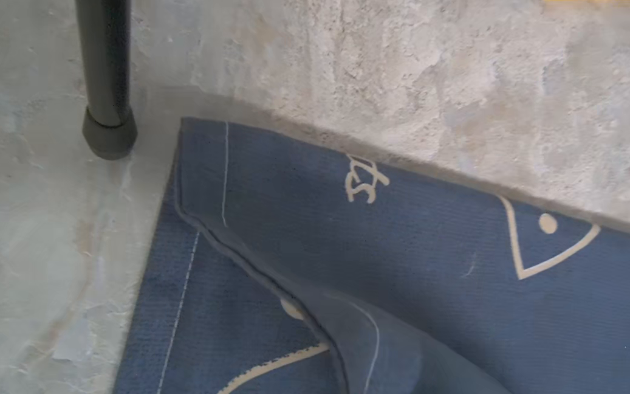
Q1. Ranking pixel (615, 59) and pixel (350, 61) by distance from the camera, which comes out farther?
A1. pixel (615, 59)

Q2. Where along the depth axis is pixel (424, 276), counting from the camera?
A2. 205 mm

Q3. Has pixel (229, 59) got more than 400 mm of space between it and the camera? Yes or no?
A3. no

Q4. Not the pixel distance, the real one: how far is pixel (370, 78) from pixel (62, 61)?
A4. 131 mm

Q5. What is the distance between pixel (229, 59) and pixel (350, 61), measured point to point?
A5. 57 mm

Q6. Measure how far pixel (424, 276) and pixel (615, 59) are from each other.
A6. 181 mm

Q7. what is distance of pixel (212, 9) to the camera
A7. 189 mm

